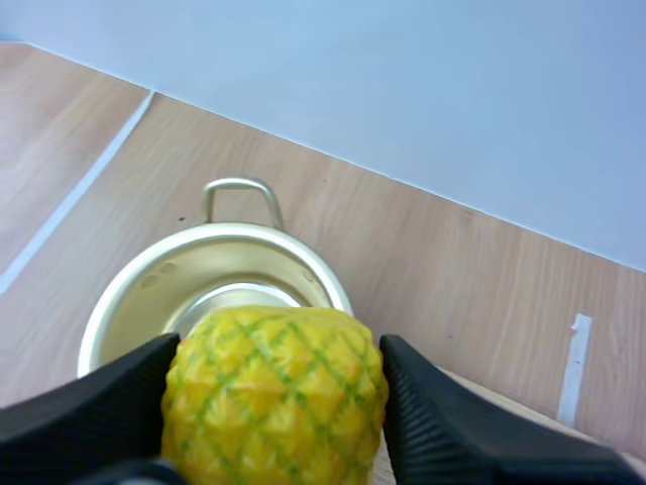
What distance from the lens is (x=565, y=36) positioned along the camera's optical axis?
0.195 meters

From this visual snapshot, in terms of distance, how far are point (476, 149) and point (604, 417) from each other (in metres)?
0.212

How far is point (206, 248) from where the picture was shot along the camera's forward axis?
254 millimetres

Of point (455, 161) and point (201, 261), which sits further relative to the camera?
point (455, 161)

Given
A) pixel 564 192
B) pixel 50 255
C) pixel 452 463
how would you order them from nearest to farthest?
pixel 452 463, pixel 564 192, pixel 50 255

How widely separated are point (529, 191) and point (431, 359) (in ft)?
0.497

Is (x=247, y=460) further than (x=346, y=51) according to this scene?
No

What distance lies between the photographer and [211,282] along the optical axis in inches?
10.54

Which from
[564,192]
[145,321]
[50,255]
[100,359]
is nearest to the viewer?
[100,359]

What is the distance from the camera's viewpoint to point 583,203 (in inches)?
11.50

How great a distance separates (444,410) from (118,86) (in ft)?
1.466

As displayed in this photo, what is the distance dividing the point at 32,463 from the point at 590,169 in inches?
12.35

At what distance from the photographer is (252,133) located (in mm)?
375

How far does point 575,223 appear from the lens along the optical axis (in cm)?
31.4

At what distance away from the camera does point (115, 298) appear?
23.9cm

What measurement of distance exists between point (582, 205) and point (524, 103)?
0.352 feet

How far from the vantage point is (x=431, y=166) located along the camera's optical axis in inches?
12.93

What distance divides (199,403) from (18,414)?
1.28 inches

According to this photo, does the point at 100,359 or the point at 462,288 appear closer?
the point at 100,359

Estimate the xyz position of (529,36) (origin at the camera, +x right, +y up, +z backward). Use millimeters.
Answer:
(107, 110, -203)

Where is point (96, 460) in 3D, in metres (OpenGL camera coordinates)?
(-0.047, -0.043, -0.079)

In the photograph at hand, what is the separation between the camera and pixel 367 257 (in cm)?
32.4

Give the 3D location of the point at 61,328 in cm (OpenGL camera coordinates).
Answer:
(-20.6, -6.4, -30.1)
